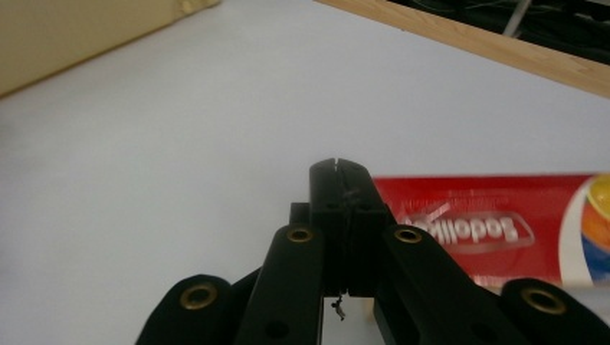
closest between point x=120, y=256 and point x=215, y=183 = Point x=120, y=256
nearer item, point x=556, y=242 vs point x=39, y=296 = Point x=556, y=242
greater camera distance (point x=29, y=319, point x=325, y=190) = Point x=29, y=319
measured depth of point x=331, y=259 = 0.08 meters
point x=120, y=256 to point x=331, y=259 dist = 0.15 meters
